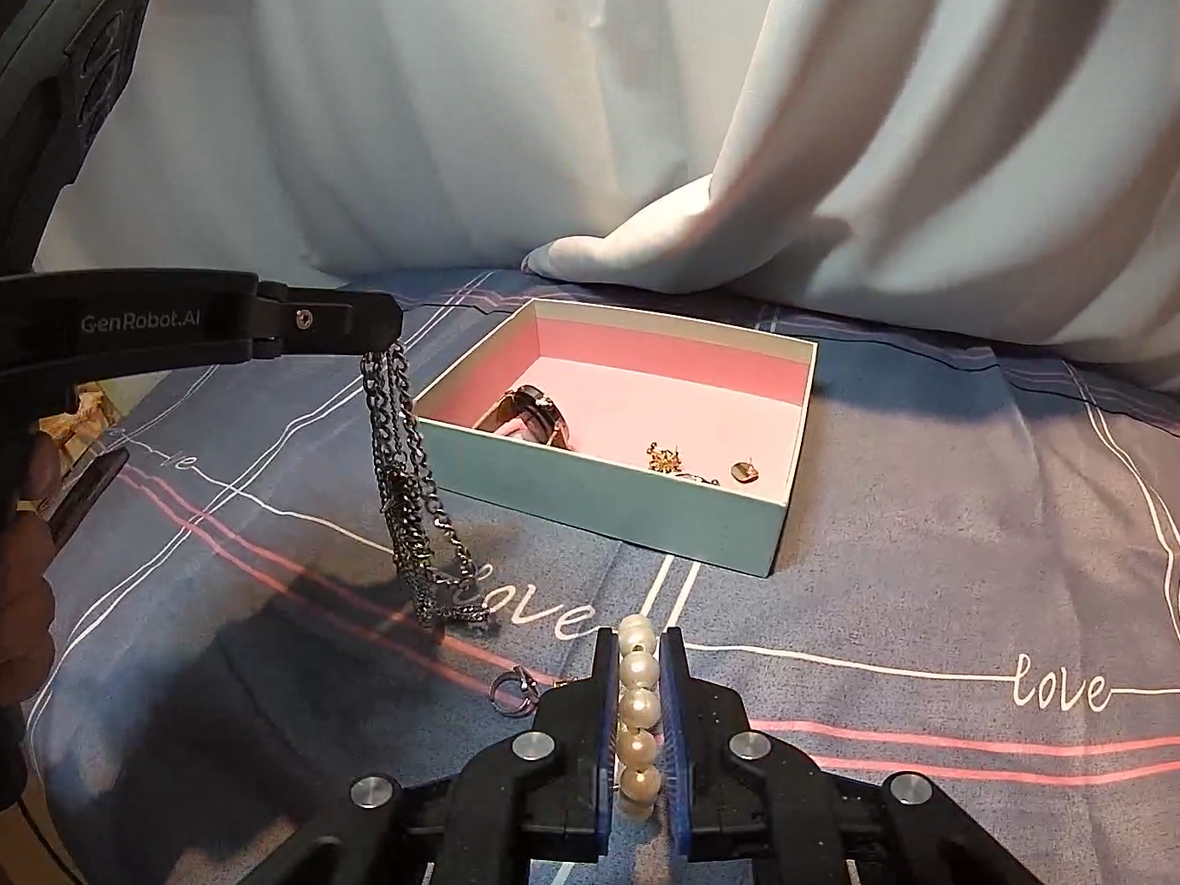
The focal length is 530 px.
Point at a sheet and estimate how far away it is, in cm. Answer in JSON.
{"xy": [1042, 590], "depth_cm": 20.8}
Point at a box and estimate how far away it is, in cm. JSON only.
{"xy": [714, 393], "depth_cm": 34.4}
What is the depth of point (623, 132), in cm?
38.8
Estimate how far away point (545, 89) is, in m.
0.34
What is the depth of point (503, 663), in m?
0.21
